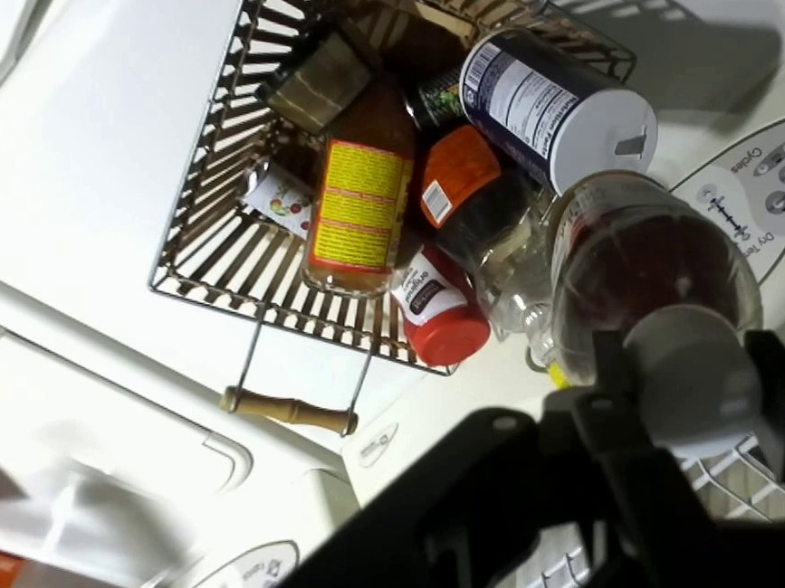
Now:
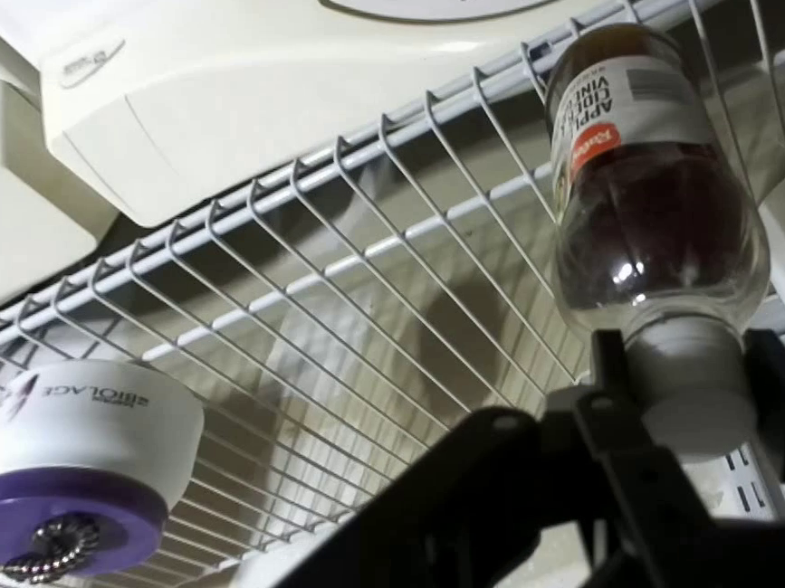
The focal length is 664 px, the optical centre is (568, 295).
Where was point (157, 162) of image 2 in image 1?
hidden
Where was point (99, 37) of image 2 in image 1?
[378, 425]
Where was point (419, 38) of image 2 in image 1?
hidden
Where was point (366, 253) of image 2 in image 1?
hidden
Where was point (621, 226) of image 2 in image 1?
moved
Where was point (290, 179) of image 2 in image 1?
hidden
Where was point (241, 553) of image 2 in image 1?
out of view
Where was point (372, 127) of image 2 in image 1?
hidden
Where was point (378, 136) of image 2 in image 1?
hidden
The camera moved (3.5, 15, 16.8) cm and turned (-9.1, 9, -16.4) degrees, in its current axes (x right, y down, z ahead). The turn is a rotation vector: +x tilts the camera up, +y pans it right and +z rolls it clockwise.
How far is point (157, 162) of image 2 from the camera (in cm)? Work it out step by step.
Match in image 1: hidden, so can't triangulate
Estimated depth ≈ 53.9 cm
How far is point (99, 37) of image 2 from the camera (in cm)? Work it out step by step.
Match in image 1: (378, 425)
Lens distortion: small
Without the rotation = (378, 425) rotated by (9.1, -9, 16.4) degrees = (247, 247)
Disparity in y = 247 − 37 = 210 px
Pixels from centre = 247 − 295 = -48 px
Depth = (focal length × move down − pixels from centre × move ahead) / disparity = (664 × 15 − (-48) × 16.8) / 210 = (9960 − (-806.4)) / 210 = 10766.4 / 210 = 51.3 cm
